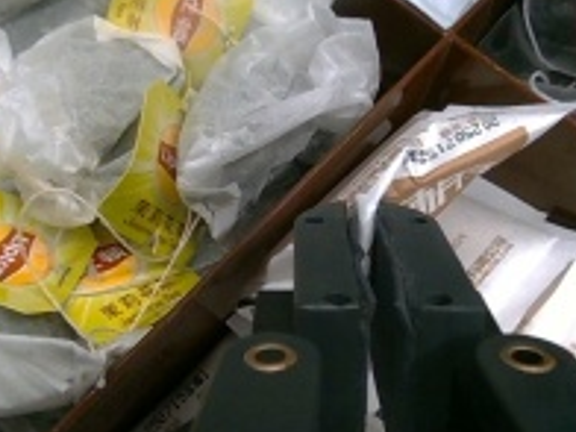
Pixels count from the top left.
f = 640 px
depth reading for the point at (x=83, y=412): 101 mm
depth to the point at (x=304, y=180): 118 mm
farther from lens, the point at (x=418, y=342) or the point at (x=171, y=254): The point at (x=171, y=254)
the point at (x=498, y=395) vs the point at (x=48, y=315) nearer: The point at (x=498, y=395)
Distance (the point at (x=498, y=395), the point at (x=171, y=254)): 80 mm
